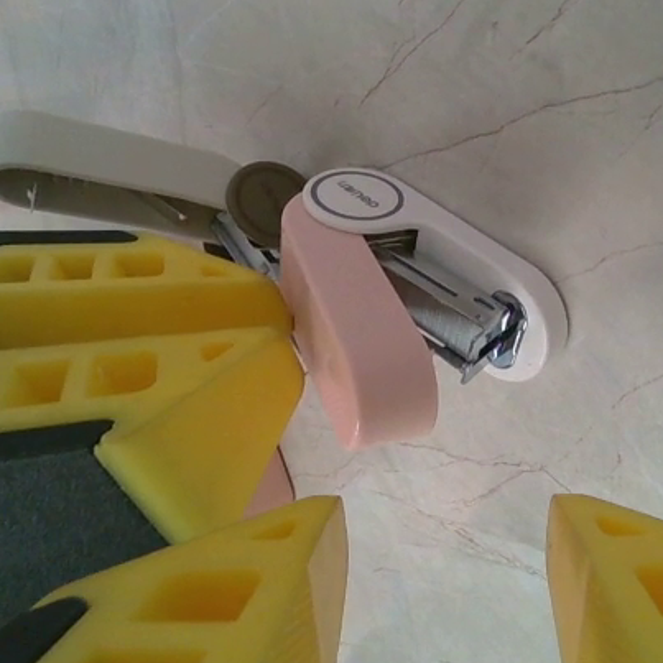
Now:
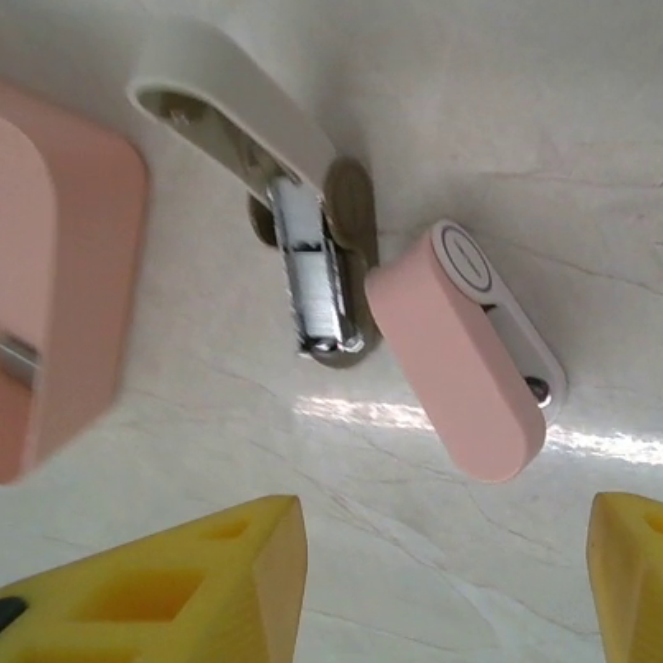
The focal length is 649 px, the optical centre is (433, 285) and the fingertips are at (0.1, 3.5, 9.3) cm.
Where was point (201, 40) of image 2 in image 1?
[10, 120]
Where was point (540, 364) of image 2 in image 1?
[493, 275]
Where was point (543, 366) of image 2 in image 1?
[498, 275]
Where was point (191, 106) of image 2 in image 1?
[38, 178]
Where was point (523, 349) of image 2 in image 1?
[469, 265]
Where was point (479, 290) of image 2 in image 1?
[368, 219]
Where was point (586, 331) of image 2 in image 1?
[534, 204]
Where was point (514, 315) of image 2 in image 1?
[442, 229]
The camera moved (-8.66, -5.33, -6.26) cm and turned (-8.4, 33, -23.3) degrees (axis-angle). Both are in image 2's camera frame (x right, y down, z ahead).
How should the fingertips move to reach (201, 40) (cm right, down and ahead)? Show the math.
In image 1: (10, 120)
Lens distortion: small
Corrected for the turn = (10, 120) rotated by (8.4, -33, 23.3) degrees = (-816, -688)
Shift in x = -816 − 201 = -1017 px
Pixels from centre = -816 − 433 = -1249 px
Depth = (focal length × move right − pixels from centre × move ahead) / shift = (649 × (-8.66) − (-1249) × (-6.26)) / (-1017) = (-5620.34 − 7818.74) / (-1017) = -13439.08 / (-1017) = 13.2 cm
Right of the camera = (x − centre x) × depth / focal length = (201 − 433) × 13.2 / 649 = -4.7 cm
Down from the camera = (y − centre y) × depth / focal length = (40 − 285) × 13.2 / 649 = -5.0 cm
Offset = (right, down, depth) − fingertips = (-4.7, -5.0, 13.2) − (0.1, 3.5, 9.3) = (-4.8, -8.5, 3.9) cm
Would closing now pinch that exact spot? no
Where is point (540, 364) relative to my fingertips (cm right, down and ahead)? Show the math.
In image 1: (493, 275)
Lens distortion: small
Corrected for the turn = (493, 275) rotated by (8.4, -33, 23.3) degrees = (122, 116)
Shift in x = 122 − 540 = -418 px
Pixels from centre = 122 − 433 = -311 px
Depth = (focal length × move right − pixels from centre × move ahead) / shift = (649 × (-8.66) − (-311) × (-6.26)) / (-418) = (-5620.34 − 1946.86) / (-418) = -7567.2 / (-418) = 18.1 cm
Right of the camera = (x − centre x) × depth / focal length = (540 − 433) × 18.1 / 649 = 3.0 cm
Down from the camera = (y − centre y) × depth / focal length = (364 − 285) × 18.1 / 649 = 2.2 cm
Offset = (right, down, depth) − fingertips = (3.0, 2.2, 18.1) − (0.1, 3.5, 9.3) = (2.9, -1.3, 8.8) cm
Would closing now pinch that exact spot? no
